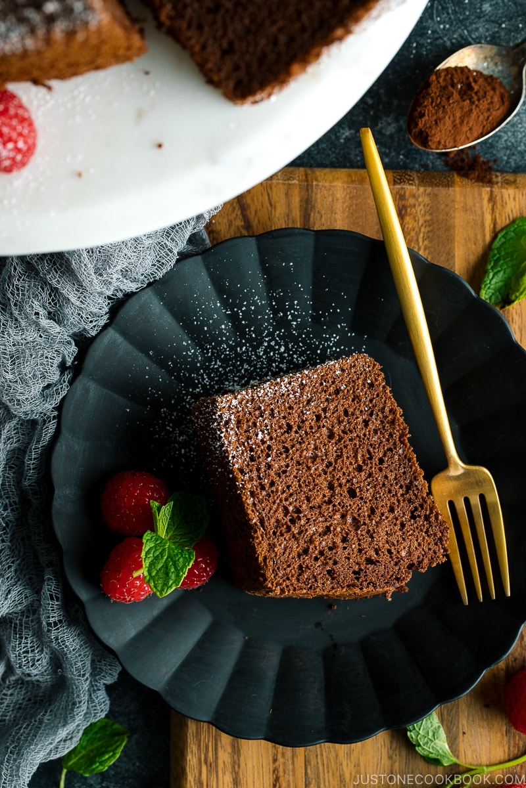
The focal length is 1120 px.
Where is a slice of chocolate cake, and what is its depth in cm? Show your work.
Location: (319, 484)
Endpoints: (243, 389), (402, 588)
Size in the image = √((402 − 243)² + (588 − 389)²) = 255 px
Real size ≈ 9.5 cm
Distance from the camera = focal length × real size ÷ size in the image = 1120 × 9.5 ÷ 255 = 41.7 cm
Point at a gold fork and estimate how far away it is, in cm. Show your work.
Location: (458, 475)
Endpoints: (363, 129), (494, 597)
Size in the image = √((494 − 363)² + (597 − 129)²) = 486 px
Real size ≈ 18.4 cm
Distance from the camera = focal length × real size ÷ size in the image = 1120 × 18.4 ÷ 486 = 42.4 cm
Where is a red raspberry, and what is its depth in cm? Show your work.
Location: (131, 501)
Endpoints: (111, 528), (151, 475)
Size in the image = √((151 − 111)² + (528 − 475)²) = 66 px
Real size ≈ 2.4 cm
Distance from the camera = focal length × real size ÷ size in the image = 1120 × 2.4 ÷ 66 = 40.7 cm
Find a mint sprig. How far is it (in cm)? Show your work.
Location: (173, 540)
Endpoints: (154, 593), (189, 493)
Size in the image = √((189 − 154)² + (593 − 493)²) = 106 px
Real size ≈ 3.8 cm
Distance from the camera = focal length × real size ÷ size in the image = 1120 × 3.8 ÷ 106 = 40.2 cm
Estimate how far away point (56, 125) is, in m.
0.308
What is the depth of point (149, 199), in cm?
30.5
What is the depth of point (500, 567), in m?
0.426
